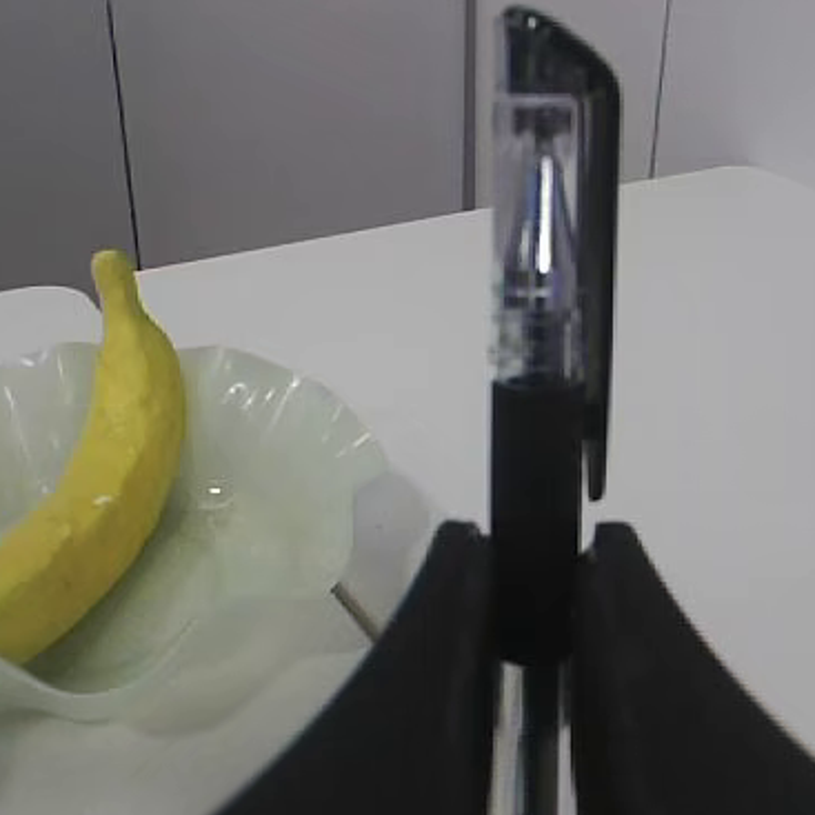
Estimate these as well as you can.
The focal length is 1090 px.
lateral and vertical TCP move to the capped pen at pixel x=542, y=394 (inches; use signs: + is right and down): [+0.1, -0.9]
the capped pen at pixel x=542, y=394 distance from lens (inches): 4.2
